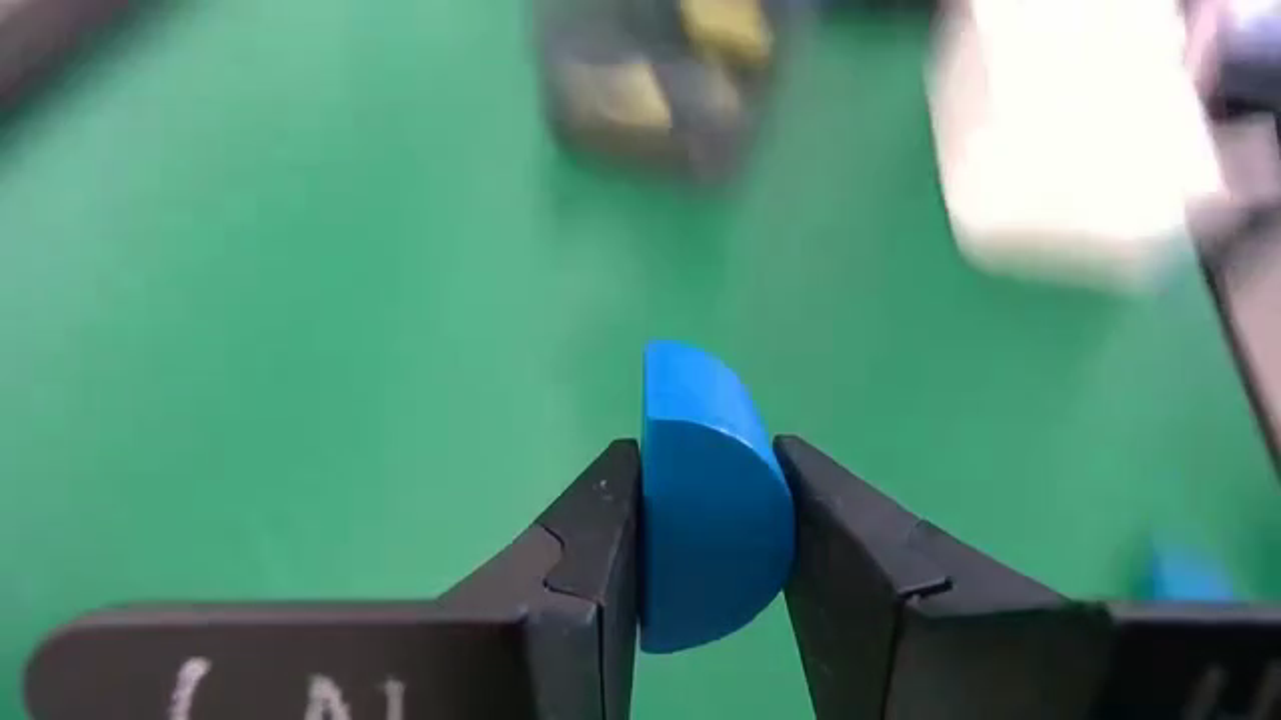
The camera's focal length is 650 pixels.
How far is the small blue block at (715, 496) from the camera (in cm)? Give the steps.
Physical span ~ 2.0 cm
Edge pixels: (642, 496), (790, 498)
Span in the image = sqrt((790 - 642)**2 + (498 - 496)**2) = 148 px
Distance from the camera = focal length * physical span / span in the image = 650 * 2.0 / 148 = 8.8 cm
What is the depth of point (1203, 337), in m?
0.352
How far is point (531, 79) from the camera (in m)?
0.435
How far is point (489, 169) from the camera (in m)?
0.386
